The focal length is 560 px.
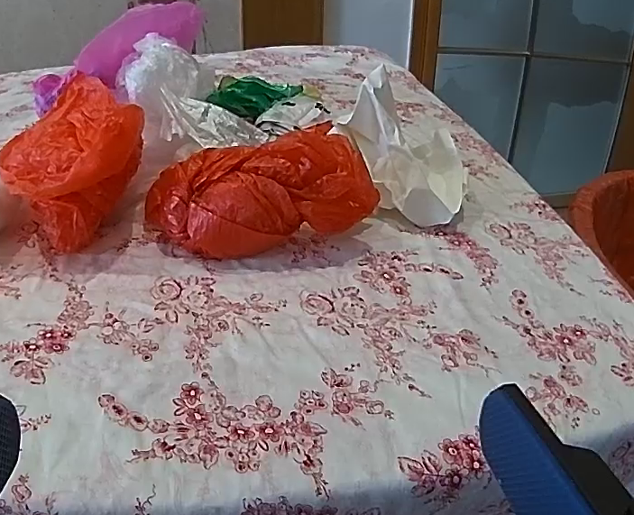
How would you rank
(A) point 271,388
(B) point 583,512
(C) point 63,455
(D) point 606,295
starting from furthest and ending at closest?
1. (D) point 606,295
2. (A) point 271,388
3. (C) point 63,455
4. (B) point 583,512

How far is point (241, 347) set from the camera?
0.257 meters

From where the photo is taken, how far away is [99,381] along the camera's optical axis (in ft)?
0.758

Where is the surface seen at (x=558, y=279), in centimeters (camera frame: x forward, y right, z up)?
(31.5, 14.7, -1.4)

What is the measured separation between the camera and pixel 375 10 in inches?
42.53

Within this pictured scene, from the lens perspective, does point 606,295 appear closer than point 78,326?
No

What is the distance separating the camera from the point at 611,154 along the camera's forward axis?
180.5 centimetres

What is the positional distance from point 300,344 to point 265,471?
73mm

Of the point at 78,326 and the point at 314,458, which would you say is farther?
the point at 78,326

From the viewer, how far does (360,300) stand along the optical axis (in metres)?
0.291

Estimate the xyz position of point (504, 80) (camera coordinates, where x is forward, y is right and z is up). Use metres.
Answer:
(1.577, 0.584, 0.529)

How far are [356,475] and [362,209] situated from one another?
15.6 cm

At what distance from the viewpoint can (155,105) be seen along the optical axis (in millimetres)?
343

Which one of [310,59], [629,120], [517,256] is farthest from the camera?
[629,120]

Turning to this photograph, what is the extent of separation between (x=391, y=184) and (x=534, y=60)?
4.836 feet

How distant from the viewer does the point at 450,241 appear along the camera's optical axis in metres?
0.342

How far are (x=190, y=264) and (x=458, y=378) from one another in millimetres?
157

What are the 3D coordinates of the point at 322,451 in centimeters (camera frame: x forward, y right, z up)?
(21.2, 0.3, -7.7)

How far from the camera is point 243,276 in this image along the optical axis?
30.1 cm

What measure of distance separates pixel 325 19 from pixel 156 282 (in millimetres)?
934

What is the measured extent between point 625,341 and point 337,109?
34.3 cm

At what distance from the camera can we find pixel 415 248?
0.333m

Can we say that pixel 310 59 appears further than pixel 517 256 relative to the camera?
Yes
